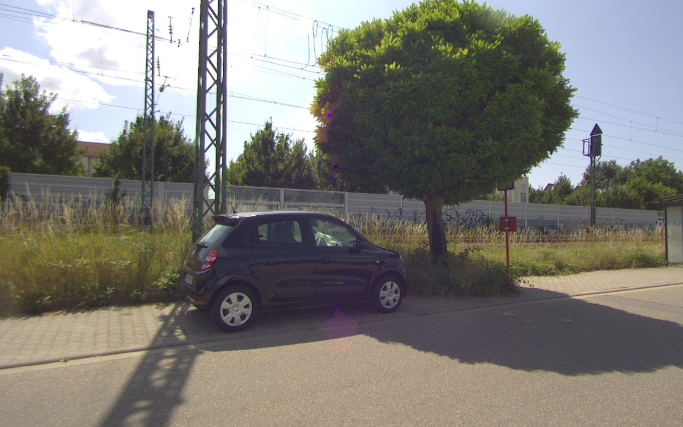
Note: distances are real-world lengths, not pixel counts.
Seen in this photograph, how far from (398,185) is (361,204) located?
22.0 meters

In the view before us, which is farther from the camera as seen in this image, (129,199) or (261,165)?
(261,165)

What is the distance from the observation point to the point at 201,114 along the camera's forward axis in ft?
29.0

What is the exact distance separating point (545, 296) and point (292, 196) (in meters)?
23.5

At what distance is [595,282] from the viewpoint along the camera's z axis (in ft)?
34.7

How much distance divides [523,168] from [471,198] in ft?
4.27

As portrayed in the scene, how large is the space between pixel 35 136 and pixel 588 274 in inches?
1091

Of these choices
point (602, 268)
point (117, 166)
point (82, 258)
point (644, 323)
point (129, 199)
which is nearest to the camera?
point (644, 323)

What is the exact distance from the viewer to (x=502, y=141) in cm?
776

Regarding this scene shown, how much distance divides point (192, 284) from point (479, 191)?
21.3 feet

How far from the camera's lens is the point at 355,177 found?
30.6ft

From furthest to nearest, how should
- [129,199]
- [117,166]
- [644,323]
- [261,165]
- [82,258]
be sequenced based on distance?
[261,165]
[117,166]
[129,199]
[82,258]
[644,323]

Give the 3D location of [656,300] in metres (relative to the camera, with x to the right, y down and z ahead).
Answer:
(6.49, 1.73, 8.42)

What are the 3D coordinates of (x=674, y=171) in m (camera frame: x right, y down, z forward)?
(58.03, -7.03, 71.33)

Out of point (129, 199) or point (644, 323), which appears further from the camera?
point (129, 199)

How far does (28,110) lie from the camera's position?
2444 cm

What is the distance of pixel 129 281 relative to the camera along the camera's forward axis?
7.00 metres

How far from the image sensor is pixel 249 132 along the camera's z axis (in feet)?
104

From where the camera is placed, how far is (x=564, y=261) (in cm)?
1297

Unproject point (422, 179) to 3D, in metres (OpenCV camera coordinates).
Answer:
(1.63, -0.65, 8.25)

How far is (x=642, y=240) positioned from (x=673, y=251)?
3970 mm

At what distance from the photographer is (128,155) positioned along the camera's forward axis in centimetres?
2694

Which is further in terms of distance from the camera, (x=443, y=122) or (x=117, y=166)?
(x=117, y=166)
